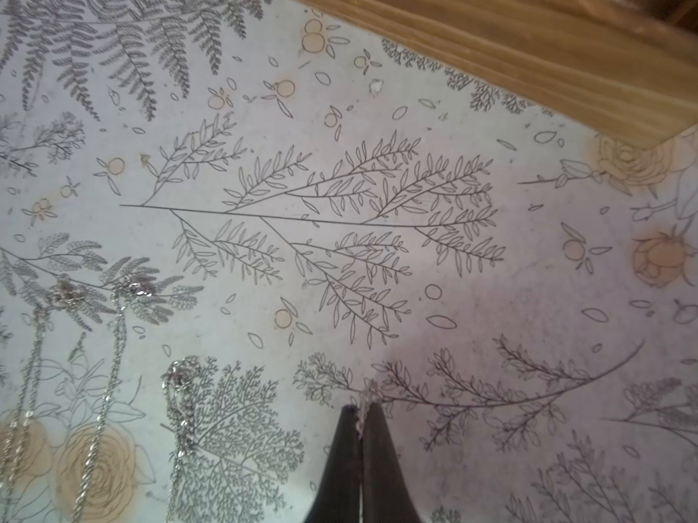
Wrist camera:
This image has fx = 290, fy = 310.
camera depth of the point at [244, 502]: 11.8 centimeters
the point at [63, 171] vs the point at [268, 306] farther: The point at [63, 171]
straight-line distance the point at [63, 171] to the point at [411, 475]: 20.3 centimeters
